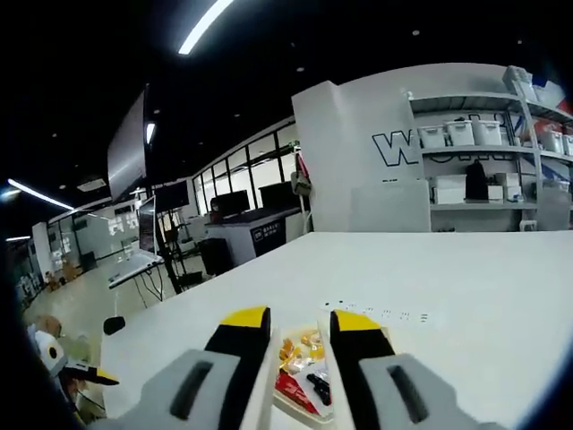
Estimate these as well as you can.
[request] Is the spot at pixel (345, 207) less than 100 centimetres from the camera? (yes/no)
[reply] No
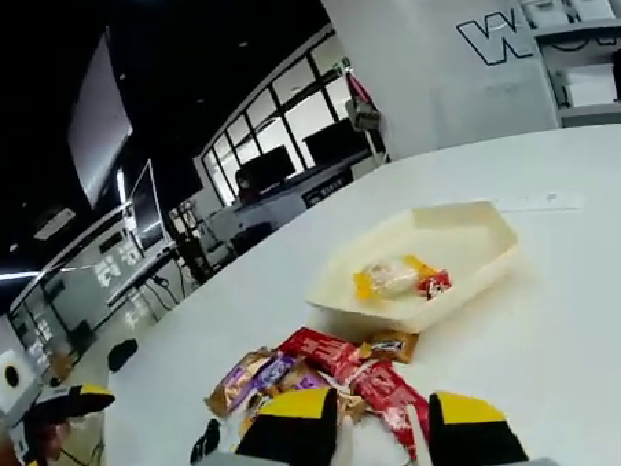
[request] Is the spot at pixel (470, 195) less than 30 centimetres from the camera? (yes/no)
[reply] No
